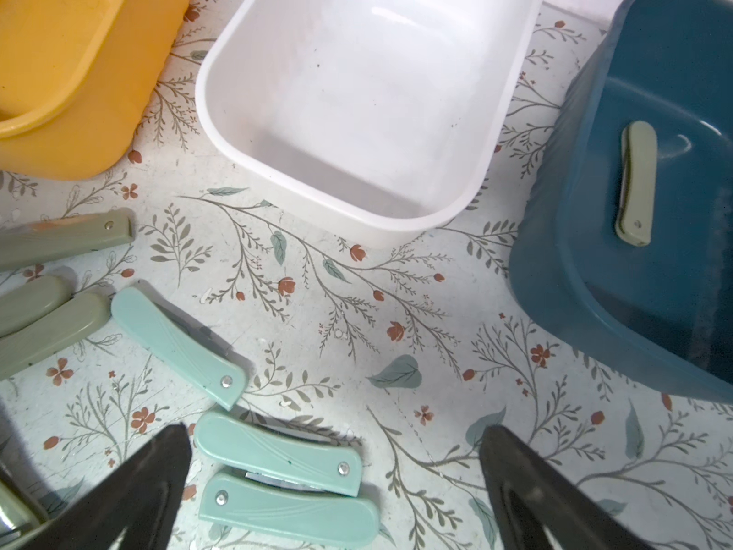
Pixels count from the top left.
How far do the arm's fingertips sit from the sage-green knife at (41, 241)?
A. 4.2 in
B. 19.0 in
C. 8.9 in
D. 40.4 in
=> C
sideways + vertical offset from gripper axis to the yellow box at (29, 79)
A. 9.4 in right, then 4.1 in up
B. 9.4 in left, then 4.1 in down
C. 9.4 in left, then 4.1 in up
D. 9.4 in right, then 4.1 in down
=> C
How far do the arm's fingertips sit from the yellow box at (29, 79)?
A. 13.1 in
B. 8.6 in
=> A
